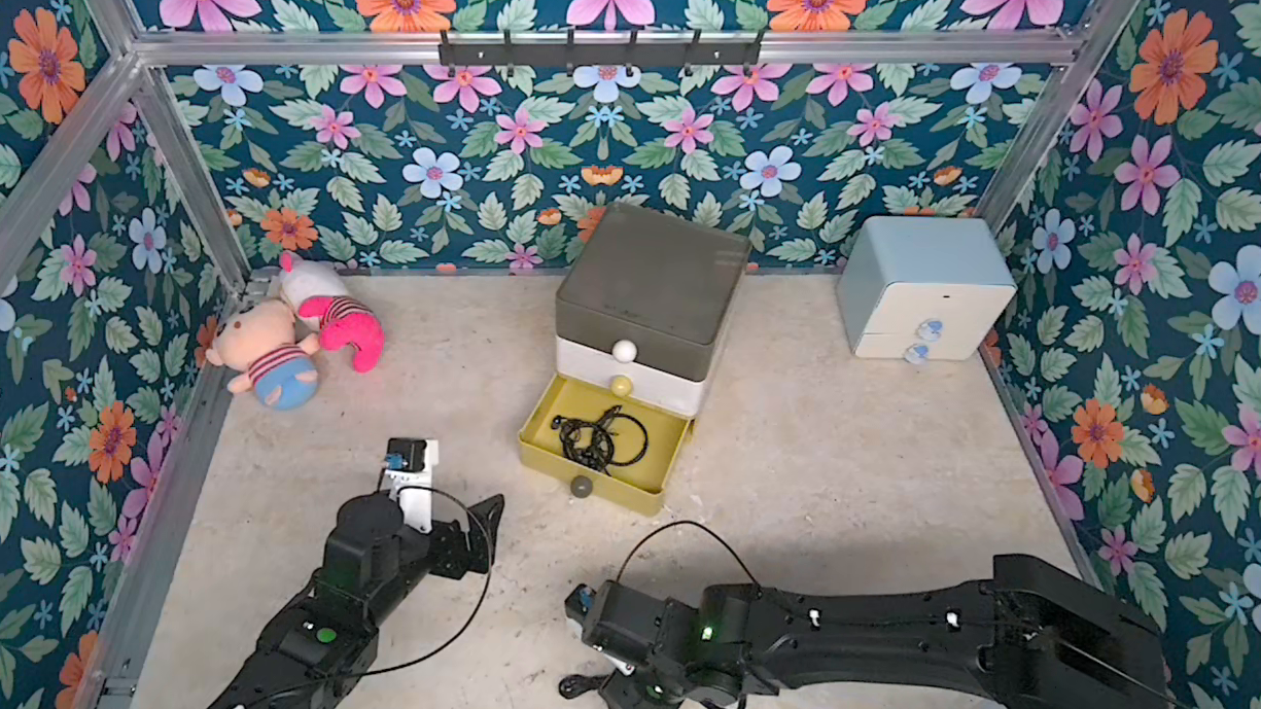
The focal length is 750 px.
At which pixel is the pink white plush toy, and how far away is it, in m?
(321, 297), 1.067 m
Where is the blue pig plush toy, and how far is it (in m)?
(257, 337), 1.053 m
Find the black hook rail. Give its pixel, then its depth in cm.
(510, 55), 93.6 cm
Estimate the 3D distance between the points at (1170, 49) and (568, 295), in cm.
72.6
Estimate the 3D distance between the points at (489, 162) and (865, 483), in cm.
68.6
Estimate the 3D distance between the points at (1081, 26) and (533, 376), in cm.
82.9
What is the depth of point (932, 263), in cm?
102.2
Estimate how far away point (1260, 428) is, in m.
0.743
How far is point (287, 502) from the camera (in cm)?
97.1
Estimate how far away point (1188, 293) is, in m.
0.823
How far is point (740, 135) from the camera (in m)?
1.075
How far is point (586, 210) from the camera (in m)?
1.171
